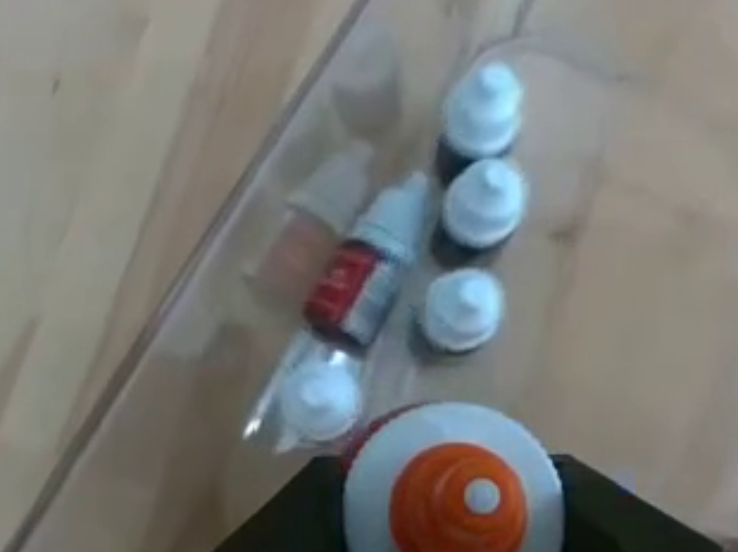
Q1. Relative to the white cap at pixel (479, 212), does the orange cap at pixel (460, 498) belong to the foreground or the background of the shot?
A1. the foreground

Q2. If a gripper meant to grasp the leftmost of the white cap at pixel (479, 212) or the tiny bottle at pixel (348, 303) in the image slipped onto the other one, which did it end up grasping?
A2. the white cap

Q3. Printed on a clear overhead transparency and flipped over, which side of the orange cap at pixel (460, 498) would the tiny bottle at pixel (348, 303) show up on, left or right?
A3. right

Q4. A shout from the camera bounces off each object. Which of the tiny bottle at pixel (348, 303) or the orange cap at pixel (460, 498) sends its echo back quicker?
A4. the orange cap

